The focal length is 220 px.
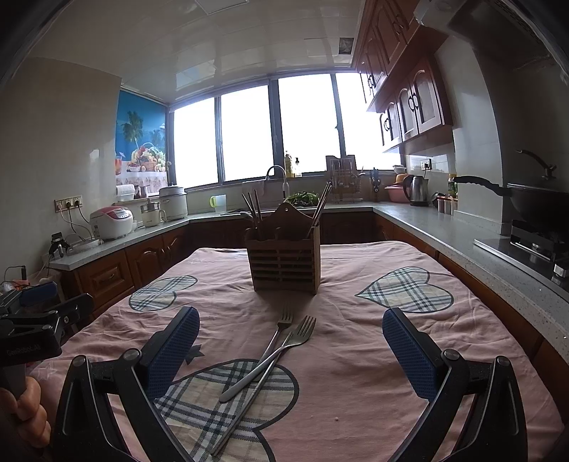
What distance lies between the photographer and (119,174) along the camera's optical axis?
5.249 ft

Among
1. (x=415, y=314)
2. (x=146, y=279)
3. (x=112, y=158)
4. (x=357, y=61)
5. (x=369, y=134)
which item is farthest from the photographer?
(x=369, y=134)

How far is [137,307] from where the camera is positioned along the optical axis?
393mm

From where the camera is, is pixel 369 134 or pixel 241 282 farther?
pixel 369 134

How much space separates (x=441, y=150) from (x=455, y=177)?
1.04 m

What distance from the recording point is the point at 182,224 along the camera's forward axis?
1.60 m

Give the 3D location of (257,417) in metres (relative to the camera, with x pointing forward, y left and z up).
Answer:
(0.167, 0.030, -0.193)

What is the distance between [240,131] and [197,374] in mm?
2462

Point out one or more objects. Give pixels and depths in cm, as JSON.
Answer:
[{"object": "brown slatted wooden utensil holder", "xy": [283, 262], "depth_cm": 44.9}]

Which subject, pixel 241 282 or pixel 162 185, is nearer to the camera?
pixel 241 282

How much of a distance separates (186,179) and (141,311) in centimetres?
242.4

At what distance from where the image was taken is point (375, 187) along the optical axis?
5.781 ft

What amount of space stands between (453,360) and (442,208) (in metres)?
1.28

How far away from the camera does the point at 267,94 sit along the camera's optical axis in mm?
2120

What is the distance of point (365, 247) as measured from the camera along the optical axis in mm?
710

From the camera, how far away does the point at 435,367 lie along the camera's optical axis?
0.05 meters

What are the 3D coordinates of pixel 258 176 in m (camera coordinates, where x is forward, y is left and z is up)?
(2.330, 0.284, 0.593)

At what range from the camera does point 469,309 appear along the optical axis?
0.26 metres
